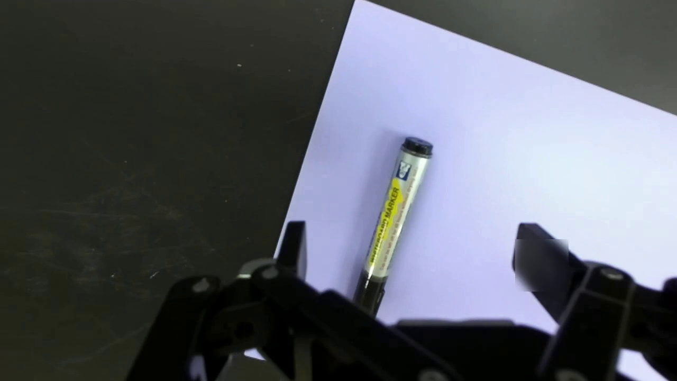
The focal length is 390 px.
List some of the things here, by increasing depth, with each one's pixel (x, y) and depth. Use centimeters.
- silver marker pen: [413, 159], 21.8 cm
- white paper sheet: [516, 140], 23.1 cm

